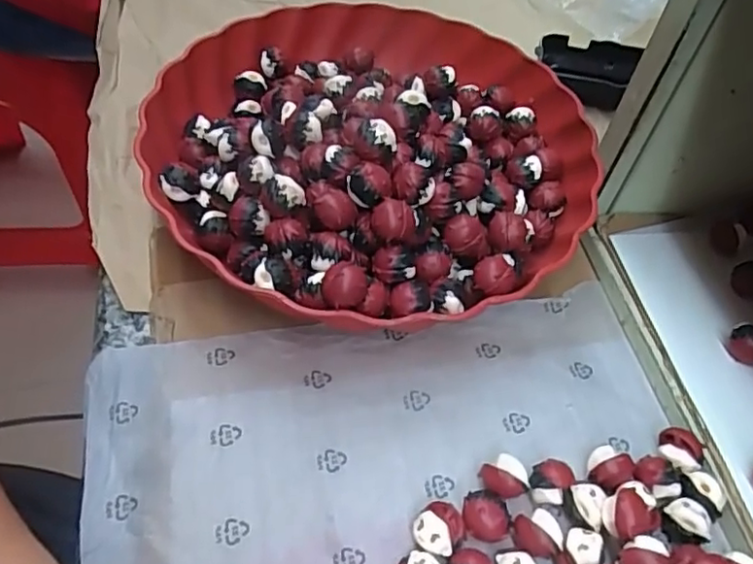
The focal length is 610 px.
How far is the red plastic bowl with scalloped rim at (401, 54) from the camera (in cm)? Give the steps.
Edge pixels: (136, 161), (599, 161)
Real size ~ 25.5 cm
Size in the image = 599 - 136 = 463 px
Distance = focal length * real size / size in the image = 610 * 25.5 / 463 = 33.6 cm
